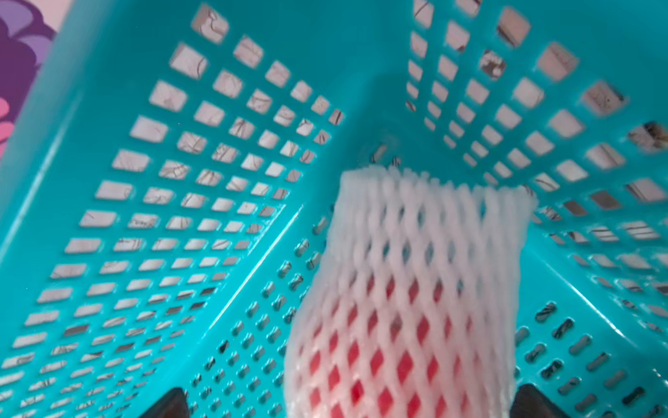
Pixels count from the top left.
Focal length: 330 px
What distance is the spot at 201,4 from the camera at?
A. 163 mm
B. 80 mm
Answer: B
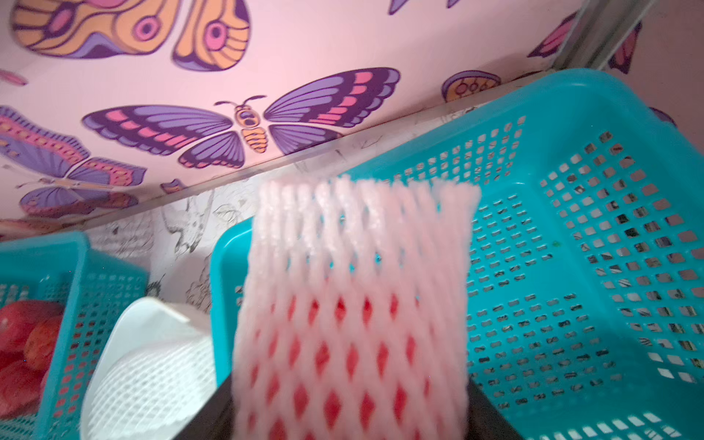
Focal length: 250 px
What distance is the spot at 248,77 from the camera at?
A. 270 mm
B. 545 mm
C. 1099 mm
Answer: A
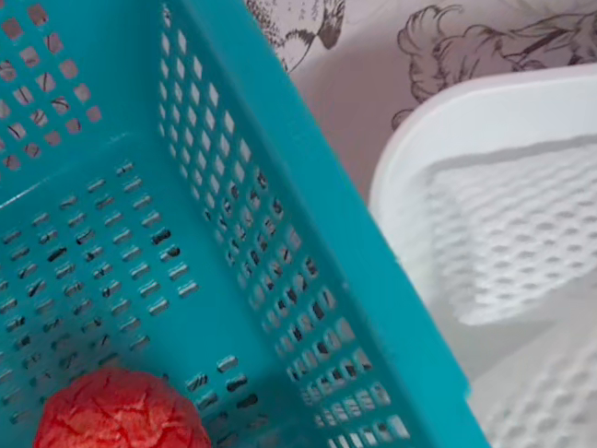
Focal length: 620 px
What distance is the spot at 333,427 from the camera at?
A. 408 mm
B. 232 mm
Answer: B
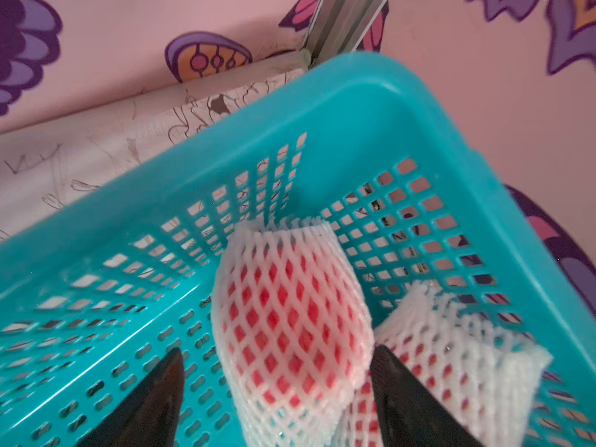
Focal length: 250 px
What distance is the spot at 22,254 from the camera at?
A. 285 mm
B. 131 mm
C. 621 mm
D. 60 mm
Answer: D
